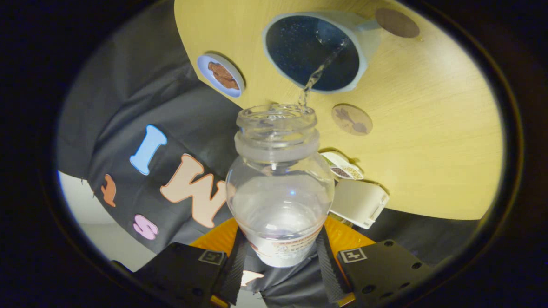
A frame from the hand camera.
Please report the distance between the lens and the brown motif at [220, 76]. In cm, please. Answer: 36.9 centimetres from the camera.
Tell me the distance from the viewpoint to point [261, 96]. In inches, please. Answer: About 16.6 inches.
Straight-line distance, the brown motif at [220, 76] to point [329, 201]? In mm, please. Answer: Straight line: 451 millimetres.
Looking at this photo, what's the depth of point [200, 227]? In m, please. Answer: Roughly 0.664 metres.
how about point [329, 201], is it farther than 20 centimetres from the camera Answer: nope
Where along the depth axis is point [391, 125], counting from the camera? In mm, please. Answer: I'd estimate 198 millimetres.
